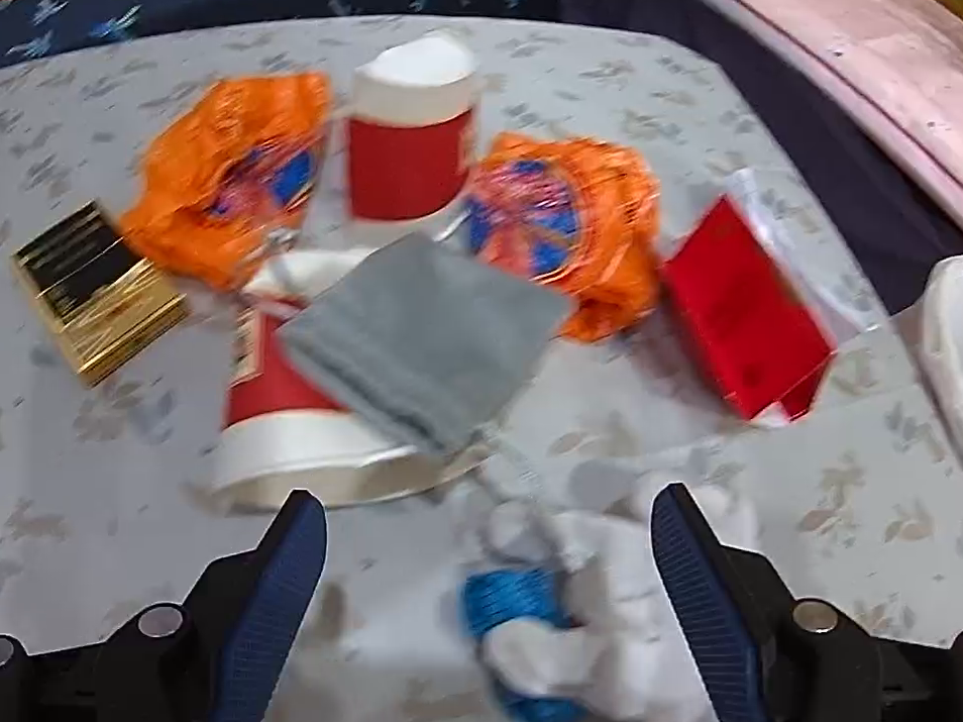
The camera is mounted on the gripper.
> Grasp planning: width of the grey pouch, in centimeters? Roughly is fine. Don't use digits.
Seven centimetres
